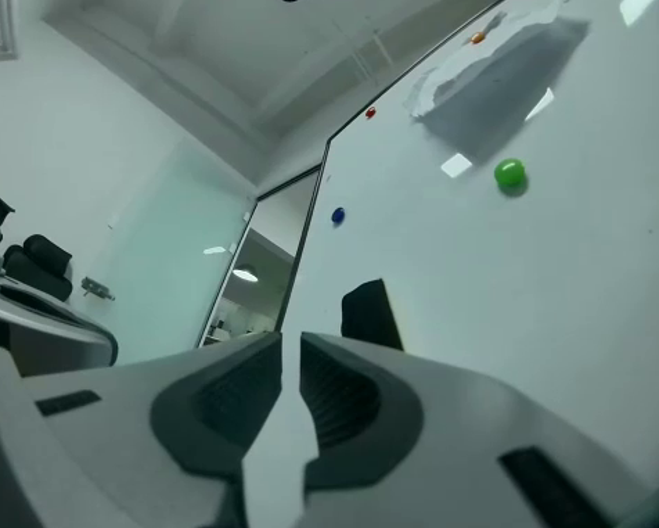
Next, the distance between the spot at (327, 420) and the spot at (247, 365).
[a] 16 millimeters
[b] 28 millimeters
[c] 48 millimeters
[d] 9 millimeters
[c]
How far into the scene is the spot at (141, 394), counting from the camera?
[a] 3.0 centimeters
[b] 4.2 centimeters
[b]
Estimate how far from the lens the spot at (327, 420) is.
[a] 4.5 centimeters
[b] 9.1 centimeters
[b]
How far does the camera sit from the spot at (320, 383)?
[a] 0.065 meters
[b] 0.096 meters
[b]
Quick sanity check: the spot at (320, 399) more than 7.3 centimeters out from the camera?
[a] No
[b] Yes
[b]
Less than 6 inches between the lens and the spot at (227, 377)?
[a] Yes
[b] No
[a]
